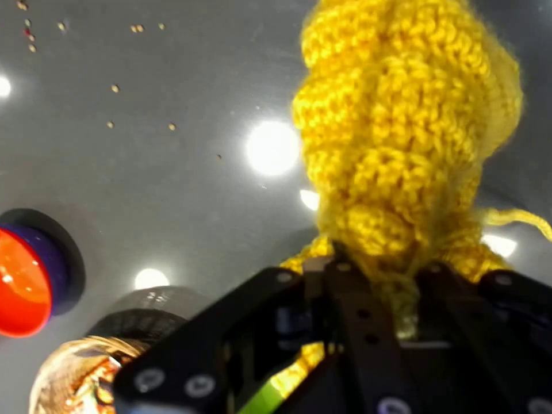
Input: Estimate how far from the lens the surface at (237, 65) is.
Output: Approx. 406 millimetres.
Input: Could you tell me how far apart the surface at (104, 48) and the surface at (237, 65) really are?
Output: Approx. 144 millimetres.
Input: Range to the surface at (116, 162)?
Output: Approx. 468 millimetres.
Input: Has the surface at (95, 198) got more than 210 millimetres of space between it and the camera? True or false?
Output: True.
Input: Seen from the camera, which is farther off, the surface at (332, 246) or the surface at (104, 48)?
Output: The surface at (104, 48).
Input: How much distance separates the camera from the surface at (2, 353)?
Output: Approx. 602 millimetres.
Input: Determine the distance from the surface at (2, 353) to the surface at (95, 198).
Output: Approx. 300 millimetres.
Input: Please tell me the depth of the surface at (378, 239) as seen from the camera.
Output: Approx. 125 millimetres.
